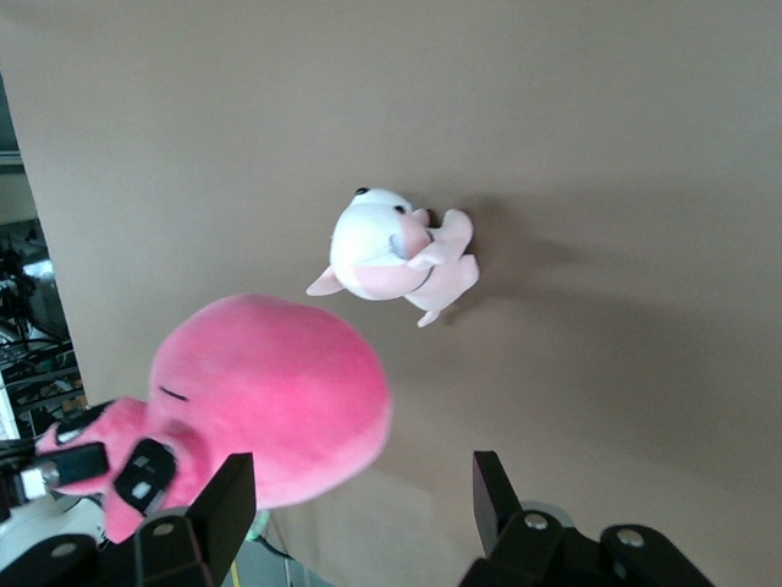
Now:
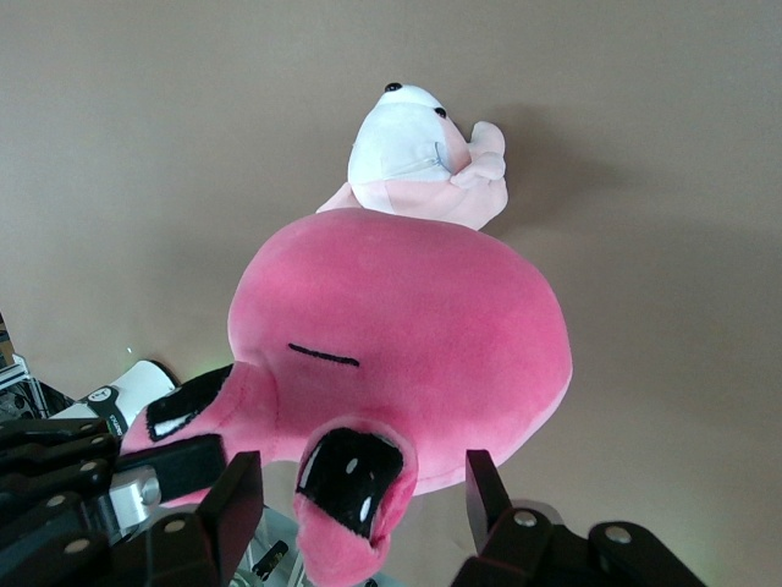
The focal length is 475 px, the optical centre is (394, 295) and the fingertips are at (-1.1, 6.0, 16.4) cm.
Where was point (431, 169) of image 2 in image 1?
[389, 256]
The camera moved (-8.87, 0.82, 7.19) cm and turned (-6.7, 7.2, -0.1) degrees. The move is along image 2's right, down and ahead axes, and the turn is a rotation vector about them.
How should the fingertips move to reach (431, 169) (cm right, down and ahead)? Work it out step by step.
In image 1: (389, 256)
Lens distortion: small
Without the rotation = (389, 256) rotated by (6.7, -7.2, 0.1) degrees = (328, 199)
Disparity in x = 328 - 431 = -103 px
Pixels from centre = 328 - 394 = -66 px
Depth = (focal length * move right - pixels from centre * move ahead) / disparity = (475 * (-8.87) - (-66) * 7.19) / (-103) = (-4213.25 - (-474.54)) / (-103) = -3738.71 / (-103) = 36.3 cm
Right of the camera = (x - centre x) * depth / focal length = (431 - 394) * 36.3 / 475 = 2.8 cm
Down from the camera = (y - centre y) * depth / focal length = (169 - 295) * 36.3 / 475 = -9.6 cm
From the fingertips = (right, down, depth) - fingertips = (2.8, -9.6, 36.3) - (-1.1, 6.0, 16.4) = (3.9, -15.6, 19.9) cm
Between the fingers? no
